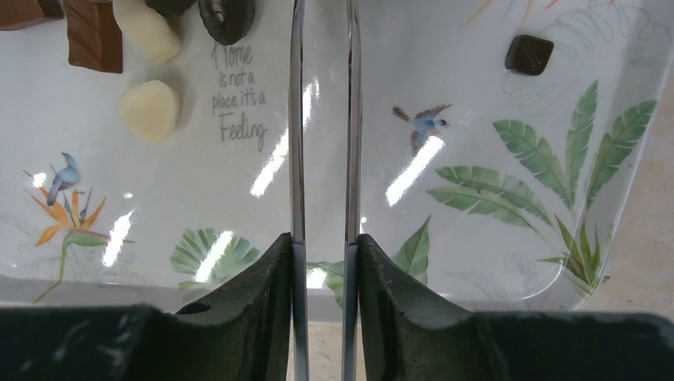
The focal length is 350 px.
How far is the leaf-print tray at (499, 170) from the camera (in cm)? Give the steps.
Actual span ~ 14.3 cm
Opposite edges: (362, 154), (639, 154)
Apparent span = 639 - 362 = 277 px
Depth = focal length * actual span / apparent span = 350 * 14.3 / 277 = 18.1 cm
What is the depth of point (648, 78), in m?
0.166
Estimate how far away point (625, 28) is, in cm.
16.7
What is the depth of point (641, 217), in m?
0.206
